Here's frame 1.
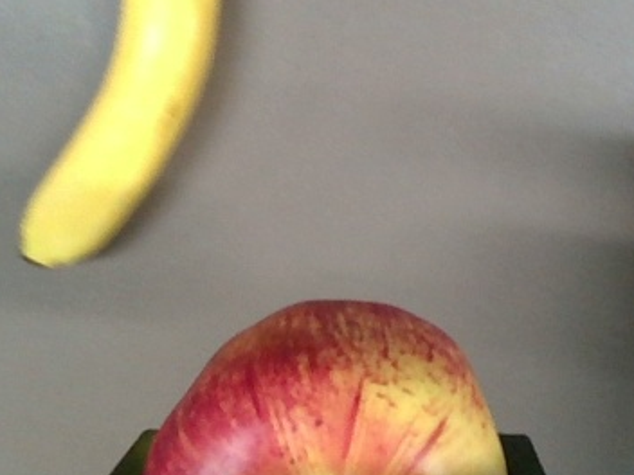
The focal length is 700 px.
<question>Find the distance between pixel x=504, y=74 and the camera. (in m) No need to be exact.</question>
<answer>approx. 0.32 metres</answer>
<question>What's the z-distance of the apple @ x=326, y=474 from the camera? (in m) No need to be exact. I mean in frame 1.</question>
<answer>approx. 0.12 metres</answer>
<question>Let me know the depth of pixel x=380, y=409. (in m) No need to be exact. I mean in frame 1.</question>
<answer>approx. 0.12 metres</answer>
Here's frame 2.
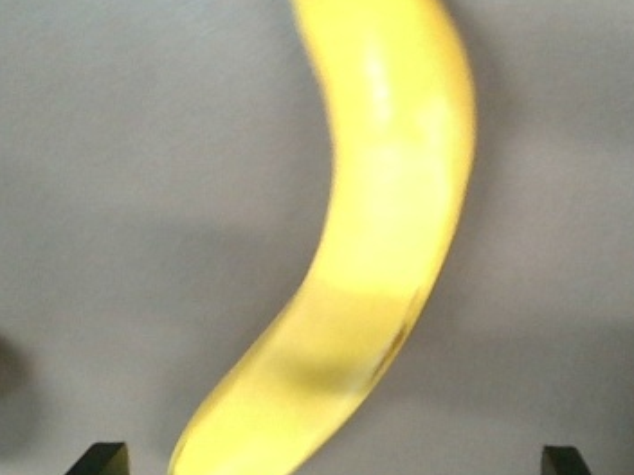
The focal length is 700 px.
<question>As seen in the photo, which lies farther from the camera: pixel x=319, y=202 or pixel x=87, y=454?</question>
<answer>pixel x=319, y=202</answer>
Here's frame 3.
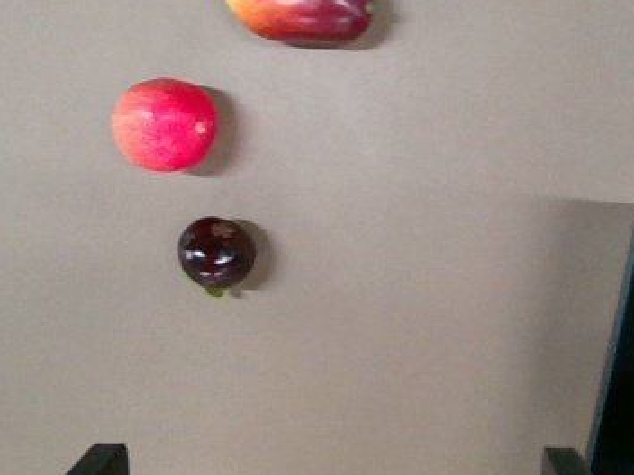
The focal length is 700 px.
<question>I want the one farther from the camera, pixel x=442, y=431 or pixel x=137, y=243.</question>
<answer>pixel x=137, y=243</answer>
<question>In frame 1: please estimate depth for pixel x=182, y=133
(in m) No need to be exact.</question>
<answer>approx. 0.34 metres</answer>
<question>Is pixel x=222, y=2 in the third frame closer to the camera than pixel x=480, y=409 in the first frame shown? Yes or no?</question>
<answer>no</answer>
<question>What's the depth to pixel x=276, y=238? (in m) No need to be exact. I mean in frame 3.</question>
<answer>approx. 0.59 metres</answer>
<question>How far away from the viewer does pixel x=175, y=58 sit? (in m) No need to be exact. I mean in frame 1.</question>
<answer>approx. 0.29 metres</answer>
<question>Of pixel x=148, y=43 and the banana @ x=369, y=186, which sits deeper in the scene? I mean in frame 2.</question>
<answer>pixel x=148, y=43</answer>
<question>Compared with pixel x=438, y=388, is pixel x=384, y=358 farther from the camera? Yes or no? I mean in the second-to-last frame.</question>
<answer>no</answer>
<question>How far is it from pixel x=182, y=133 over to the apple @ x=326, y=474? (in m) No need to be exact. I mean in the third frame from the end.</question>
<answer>approx. 0.24 metres</answer>
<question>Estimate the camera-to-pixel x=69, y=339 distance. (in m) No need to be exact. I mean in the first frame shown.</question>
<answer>approx. 0.37 metres</answer>
